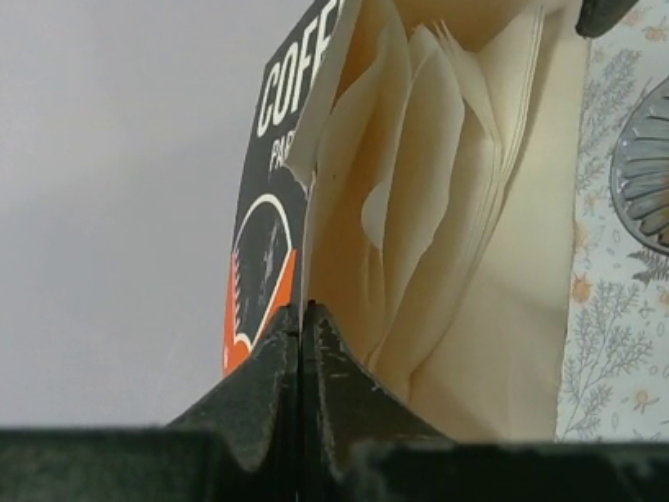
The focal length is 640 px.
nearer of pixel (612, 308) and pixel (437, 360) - Pixel (437, 360).
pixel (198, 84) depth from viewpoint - 26 inches.
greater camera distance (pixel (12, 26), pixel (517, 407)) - Pixel (12, 26).
